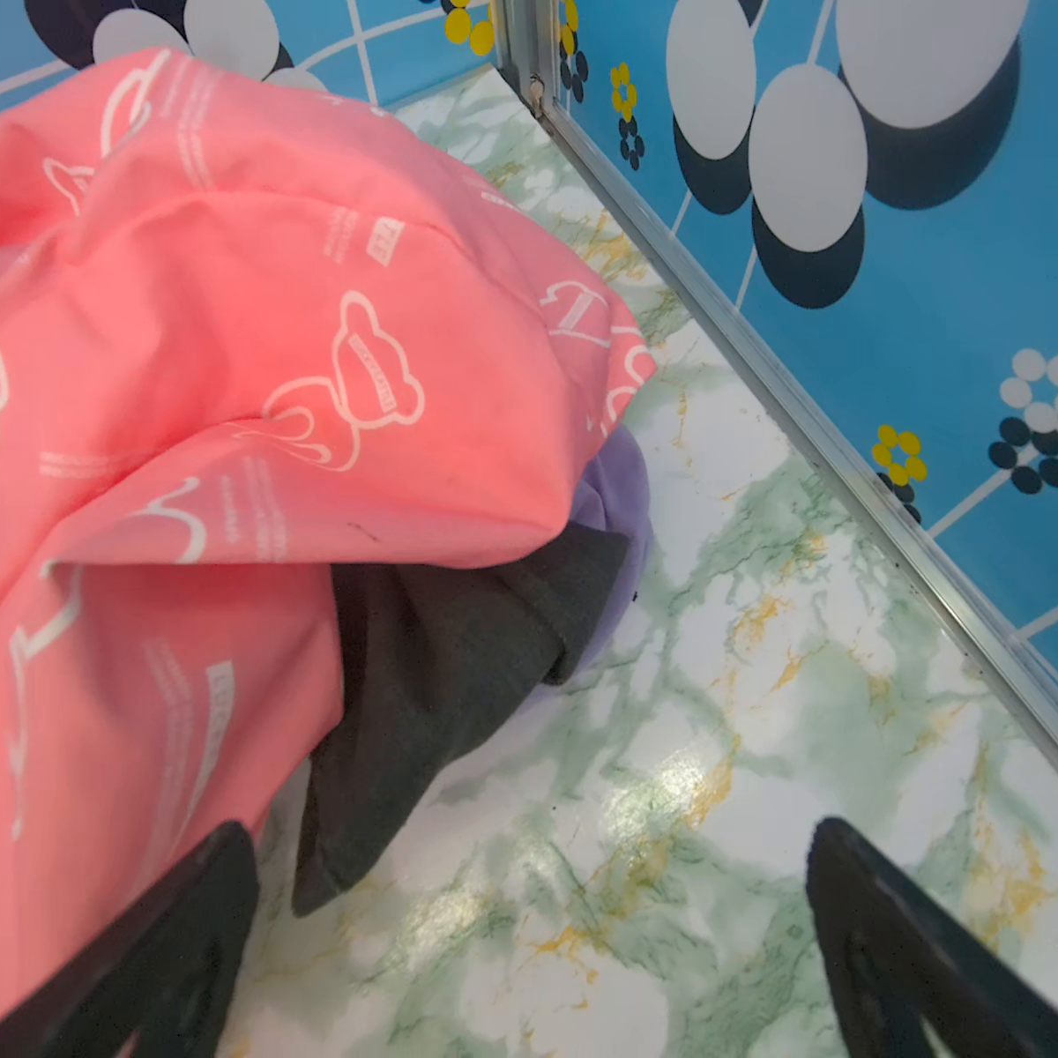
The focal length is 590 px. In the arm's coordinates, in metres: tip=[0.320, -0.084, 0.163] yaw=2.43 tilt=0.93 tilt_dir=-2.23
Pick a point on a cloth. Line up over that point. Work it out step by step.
Cloth: at (454, 641)
Spot straight below the gripper: (546, 839)
Offset right in the image ≈ -0.018 m
Offset up in the image ≈ 0.042 m
Image right, in the arm's axes = (cos(yaw), sin(yaw)) = (cos(2.43), sin(2.43)) = (-0.757, 0.653)
Image up, in the arm's axes = (-sin(yaw), cos(yaw)) = (-0.653, -0.757)
Move = offset right × image right + offset up × image up = -0.018 × (-0.757, 0.653) + 0.042 × (-0.653, -0.757) = (-0.014, -0.044) m
New position = tip + move = (0.320, -0.084) + (-0.014, -0.044) = (0.306, -0.128) m
Length of the move = √((-0.014)² + (-0.044)²) = 0.046 m
Already lined up (within 0.02 m)? 0.046 ≥ 0.02, so no
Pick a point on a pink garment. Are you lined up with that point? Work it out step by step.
Pink garment: at (189, 346)
Spot straight below the gripper: (546, 839)
Offset right in the image ≈ -0.082 m
Offset up in the image ≈ 0.104 m
Image right, in the arm's axes = (cos(yaw), sin(yaw)) = (cos(2.43), sin(2.43)) = (-0.757, 0.653)
Image up, in the arm's axes = (-sin(yaw), cos(yaw)) = (-0.653, -0.757)
Move = offset right × image right + offset up × image up = -0.082 × (-0.757, 0.653) + 0.104 × (-0.653, -0.757) = (-0.006, -0.132) m
New position = tip + move = (0.320, -0.084) + (-0.006, -0.132) = (0.314, -0.216) m
Length of the move = √((-0.006)² + (-0.132)²) = 0.132 m
Lined up (within 0.02 m)? 0.132 ≥ 0.02, so no
